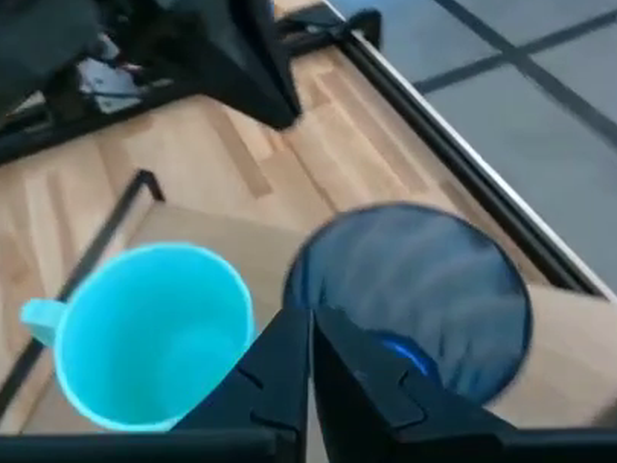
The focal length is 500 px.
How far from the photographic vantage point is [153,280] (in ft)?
0.794

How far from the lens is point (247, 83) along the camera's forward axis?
0.210m

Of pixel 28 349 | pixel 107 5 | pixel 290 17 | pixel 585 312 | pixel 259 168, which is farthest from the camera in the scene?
pixel 290 17

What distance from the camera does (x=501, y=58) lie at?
6.760 ft

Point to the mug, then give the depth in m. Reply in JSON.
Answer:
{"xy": [160, 334], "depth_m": 0.263}

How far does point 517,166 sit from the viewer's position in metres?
1.723

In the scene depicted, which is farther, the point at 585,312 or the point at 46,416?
the point at 585,312

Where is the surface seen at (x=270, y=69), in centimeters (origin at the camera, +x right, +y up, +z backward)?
(-1.7, 7.1, -21.8)

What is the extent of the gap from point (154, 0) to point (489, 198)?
431 mm

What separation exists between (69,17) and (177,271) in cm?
12.6

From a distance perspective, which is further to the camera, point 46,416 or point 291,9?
point 291,9

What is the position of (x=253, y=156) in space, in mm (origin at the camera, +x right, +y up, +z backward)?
(-66, 90, -592)

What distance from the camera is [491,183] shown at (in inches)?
21.03

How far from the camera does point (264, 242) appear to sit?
33.8 centimetres

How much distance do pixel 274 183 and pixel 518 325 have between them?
41.1 centimetres

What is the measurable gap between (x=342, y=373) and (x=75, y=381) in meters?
0.160

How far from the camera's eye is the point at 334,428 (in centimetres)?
8.6

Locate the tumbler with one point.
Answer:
(412, 297)

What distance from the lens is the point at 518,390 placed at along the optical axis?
275 millimetres
